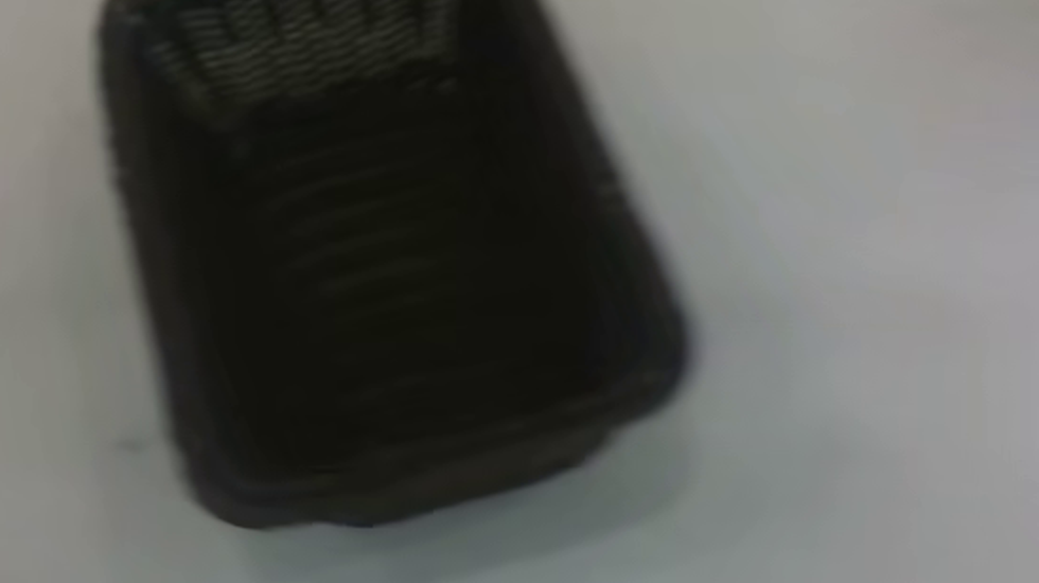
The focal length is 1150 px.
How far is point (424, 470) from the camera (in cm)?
40.4
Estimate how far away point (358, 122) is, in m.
0.610
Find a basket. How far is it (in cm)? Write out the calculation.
Location: (207, 457)
Edges: (141, 277), (616, 172)
Size in the image = √((616 - 141)² + (277 - 172)²) = 486 px
Actual size ≈ 19.1 cm
Distance from the camera = focal length × actual size / size in the image = 1150 × 19.1 / 486 = 45.2 cm
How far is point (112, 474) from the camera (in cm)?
53.1
